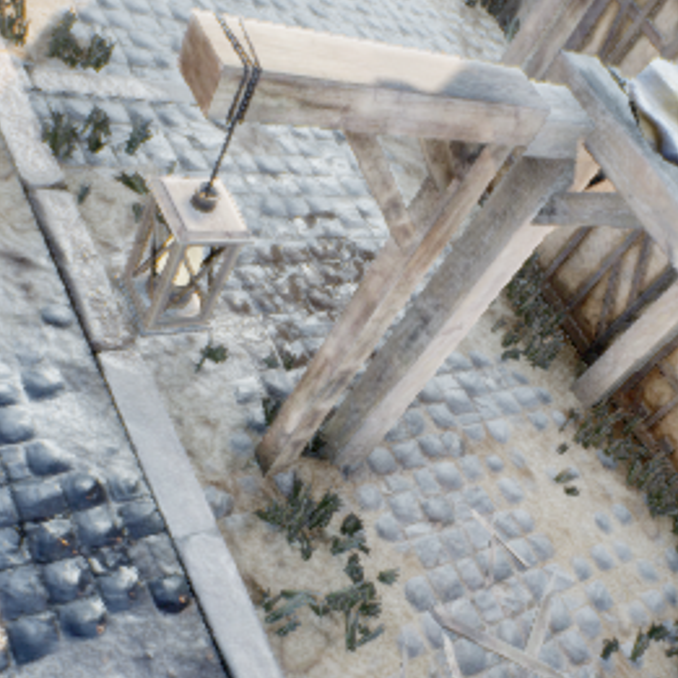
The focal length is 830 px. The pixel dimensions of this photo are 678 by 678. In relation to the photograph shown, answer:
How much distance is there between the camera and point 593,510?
648 centimetres

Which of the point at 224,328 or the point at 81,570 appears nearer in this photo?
the point at 81,570

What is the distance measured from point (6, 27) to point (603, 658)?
6568 mm

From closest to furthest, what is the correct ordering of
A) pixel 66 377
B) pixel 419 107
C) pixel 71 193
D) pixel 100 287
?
pixel 419 107
pixel 66 377
pixel 100 287
pixel 71 193

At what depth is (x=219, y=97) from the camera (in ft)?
8.93

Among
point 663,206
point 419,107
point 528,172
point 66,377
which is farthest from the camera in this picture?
point 66,377

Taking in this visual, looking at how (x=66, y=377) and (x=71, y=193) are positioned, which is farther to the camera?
(x=71, y=193)

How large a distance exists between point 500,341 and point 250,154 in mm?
2722

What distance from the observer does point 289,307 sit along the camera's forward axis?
655cm

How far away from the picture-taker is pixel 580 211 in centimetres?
390

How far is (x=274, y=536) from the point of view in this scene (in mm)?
5168

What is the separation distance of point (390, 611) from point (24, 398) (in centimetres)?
255

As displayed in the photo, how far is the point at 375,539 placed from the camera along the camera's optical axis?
17.9 ft

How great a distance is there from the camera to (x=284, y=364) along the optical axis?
6.09m

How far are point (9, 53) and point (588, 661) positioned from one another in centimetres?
635

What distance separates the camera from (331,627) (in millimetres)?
4907

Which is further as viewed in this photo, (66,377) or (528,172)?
(66,377)

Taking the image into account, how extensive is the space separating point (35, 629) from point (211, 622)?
2.90 ft

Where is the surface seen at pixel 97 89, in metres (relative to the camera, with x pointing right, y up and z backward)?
(-1.88, 1.95, -7.25)

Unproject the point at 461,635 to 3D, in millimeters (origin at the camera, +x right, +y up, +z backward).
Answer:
(810, -1935, -5163)

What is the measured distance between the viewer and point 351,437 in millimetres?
5476

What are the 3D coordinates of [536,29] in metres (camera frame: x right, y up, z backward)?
(1.90, 2.84, -7.93)

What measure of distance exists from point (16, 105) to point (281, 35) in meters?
4.36
